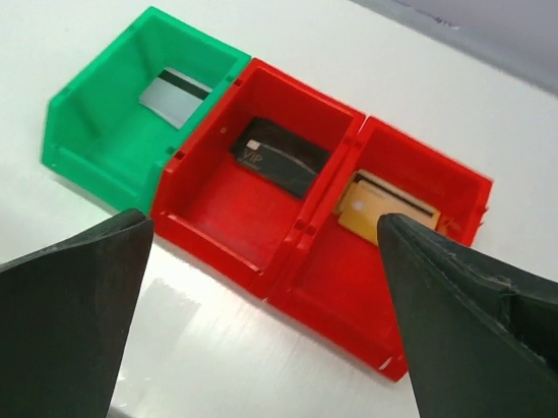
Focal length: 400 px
To swap the black card at [281, 156] and the gold card at [369, 198], which way should someone at the camera slide the gold card at [369, 198], right or left?
left

Suppose the gold card at [369, 198] stays put and the black card at [281, 156] gets nudged away from it. Seen from the camera, does the black card at [281, 156] slide right or left?
left

